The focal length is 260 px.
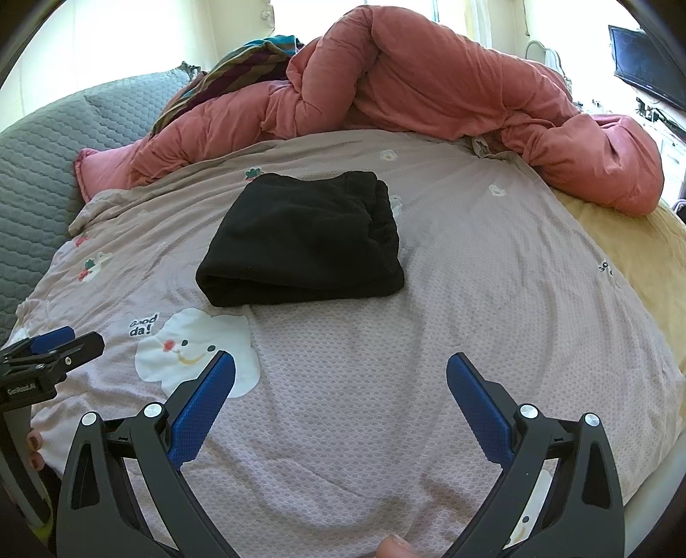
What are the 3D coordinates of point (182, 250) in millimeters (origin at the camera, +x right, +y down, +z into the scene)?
(-245, -49, 356)

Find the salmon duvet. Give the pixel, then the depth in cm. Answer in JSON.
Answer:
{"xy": [428, 89], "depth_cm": 42.5}

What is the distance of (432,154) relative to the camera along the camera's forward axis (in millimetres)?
486

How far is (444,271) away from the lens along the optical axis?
24.9cm

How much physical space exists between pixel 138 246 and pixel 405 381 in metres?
0.511

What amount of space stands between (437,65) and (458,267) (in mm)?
416

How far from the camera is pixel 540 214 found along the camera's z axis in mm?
301

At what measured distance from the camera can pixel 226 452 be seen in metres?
0.139

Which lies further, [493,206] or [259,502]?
[493,206]

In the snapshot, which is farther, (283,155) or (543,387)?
(283,155)

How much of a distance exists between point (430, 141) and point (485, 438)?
628 mm

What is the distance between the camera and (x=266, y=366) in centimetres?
18.9

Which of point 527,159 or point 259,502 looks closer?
point 259,502

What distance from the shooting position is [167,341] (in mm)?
217

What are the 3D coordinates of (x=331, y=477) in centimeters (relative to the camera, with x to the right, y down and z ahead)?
(-0.5, 11.8, 12.8)

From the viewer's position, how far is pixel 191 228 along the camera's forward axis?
0.399m

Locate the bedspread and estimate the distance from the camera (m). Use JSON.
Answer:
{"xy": [492, 279], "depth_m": 0.231}

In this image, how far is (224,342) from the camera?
213mm

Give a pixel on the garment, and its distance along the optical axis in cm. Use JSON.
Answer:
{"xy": [304, 240], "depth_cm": 23.7}

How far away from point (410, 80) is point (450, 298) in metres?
0.502
